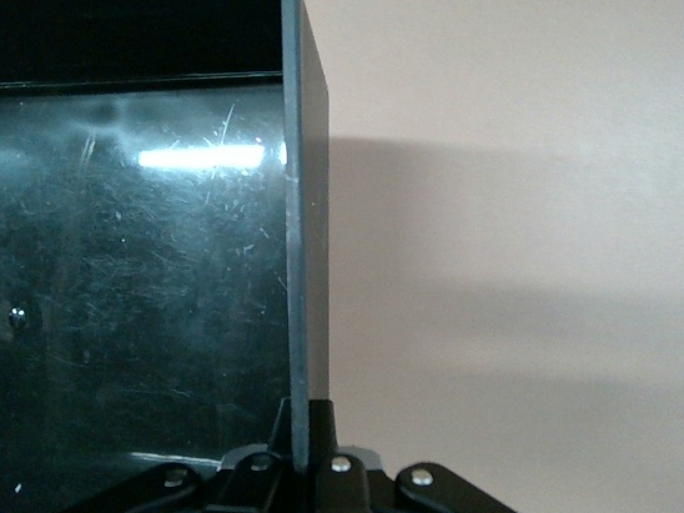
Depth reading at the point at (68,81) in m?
0.220 m.
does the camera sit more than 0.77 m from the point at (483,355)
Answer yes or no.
No.
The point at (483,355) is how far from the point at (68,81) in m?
0.282 m.
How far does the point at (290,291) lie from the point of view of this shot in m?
0.118 m.
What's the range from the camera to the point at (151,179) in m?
0.221 m.
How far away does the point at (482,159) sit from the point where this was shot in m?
0.306 m.
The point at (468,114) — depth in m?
0.303 m.
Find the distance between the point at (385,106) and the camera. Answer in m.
0.305 m.
